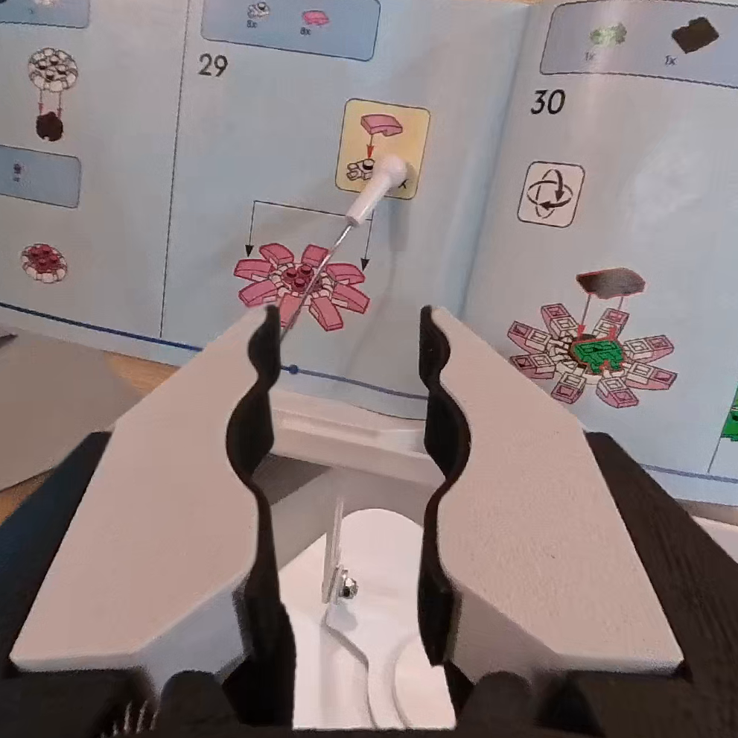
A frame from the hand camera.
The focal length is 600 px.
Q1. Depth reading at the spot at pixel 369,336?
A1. About 19.2 centimeters

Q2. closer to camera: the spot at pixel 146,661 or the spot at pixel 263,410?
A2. The spot at pixel 146,661

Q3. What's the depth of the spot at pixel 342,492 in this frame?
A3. About 40.9 centimeters

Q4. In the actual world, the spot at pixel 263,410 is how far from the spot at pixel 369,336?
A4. About 8.7 centimeters

